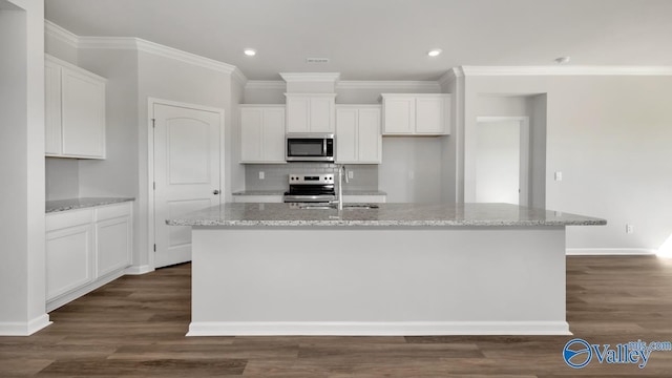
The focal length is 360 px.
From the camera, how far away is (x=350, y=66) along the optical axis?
4.83m

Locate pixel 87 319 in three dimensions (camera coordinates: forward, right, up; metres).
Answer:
(2.81, -1.93, -1.02)

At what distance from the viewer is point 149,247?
13.5ft

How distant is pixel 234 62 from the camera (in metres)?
4.66

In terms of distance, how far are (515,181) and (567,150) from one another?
1932 millimetres

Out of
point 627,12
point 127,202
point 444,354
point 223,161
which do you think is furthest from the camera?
point 223,161

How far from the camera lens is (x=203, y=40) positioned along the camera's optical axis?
393 centimetres

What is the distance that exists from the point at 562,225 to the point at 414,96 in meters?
3.30

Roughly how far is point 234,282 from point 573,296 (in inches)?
118

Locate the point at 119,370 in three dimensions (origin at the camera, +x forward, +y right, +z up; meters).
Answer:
(2.11, -1.26, -1.05)

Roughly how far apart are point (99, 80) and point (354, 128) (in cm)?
315

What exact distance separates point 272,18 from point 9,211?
258 centimetres

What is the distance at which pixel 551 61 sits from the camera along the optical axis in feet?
15.1

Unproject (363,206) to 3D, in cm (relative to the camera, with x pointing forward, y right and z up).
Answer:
(331, 25, -16)

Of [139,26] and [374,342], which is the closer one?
[374,342]

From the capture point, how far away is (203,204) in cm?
459

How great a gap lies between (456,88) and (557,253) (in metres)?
3.10

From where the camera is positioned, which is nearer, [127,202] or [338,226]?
[338,226]

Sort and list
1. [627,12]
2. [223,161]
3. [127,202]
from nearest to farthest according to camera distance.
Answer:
1. [627,12]
2. [127,202]
3. [223,161]

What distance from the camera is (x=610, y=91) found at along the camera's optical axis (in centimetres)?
488

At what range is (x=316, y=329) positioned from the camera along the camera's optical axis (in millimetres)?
2535

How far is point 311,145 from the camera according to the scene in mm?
5141

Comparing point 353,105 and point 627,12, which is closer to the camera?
point 627,12
